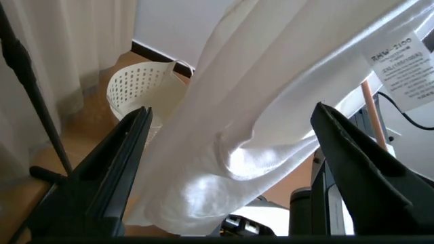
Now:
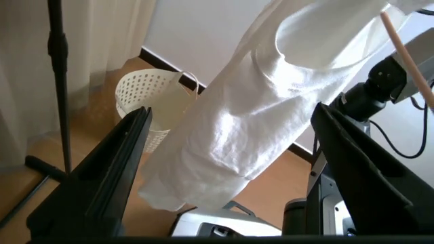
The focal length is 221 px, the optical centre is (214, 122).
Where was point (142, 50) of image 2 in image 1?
[133, 43]
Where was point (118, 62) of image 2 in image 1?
[110, 60]
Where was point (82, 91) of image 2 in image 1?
[74, 95]
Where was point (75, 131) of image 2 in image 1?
[76, 136]
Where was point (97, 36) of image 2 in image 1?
[80, 36]
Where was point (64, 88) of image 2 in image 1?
[39, 99]
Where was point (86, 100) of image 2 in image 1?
[82, 103]
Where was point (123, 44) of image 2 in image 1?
[111, 40]
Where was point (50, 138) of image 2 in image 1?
[52, 146]
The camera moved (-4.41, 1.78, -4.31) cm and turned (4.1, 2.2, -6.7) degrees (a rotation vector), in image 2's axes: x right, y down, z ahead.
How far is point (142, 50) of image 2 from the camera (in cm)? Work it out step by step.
Same point in image 1: (133, 43)
Lens distortion: small
With the camera's turn undone = (133, 43) rotated by (-4.1, -2.2, 6.7) degrees = (134, 50)
Shift in x = 134 - 142 = -8 px, too small to triangulate
Estimated depth ≈ 159.3 cm
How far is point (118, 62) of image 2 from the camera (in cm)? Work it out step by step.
Same point in image 1: (110, 60)
Lens distortion: small
With the camera's turn undone = (110, 60) rotated by (-4.1, -2.2, 6.7) degrees = (109, 64)
Shift in x = 109 - 118 = -9 px, too small to triangulate
Estimated depth ≈ 142.2 cm
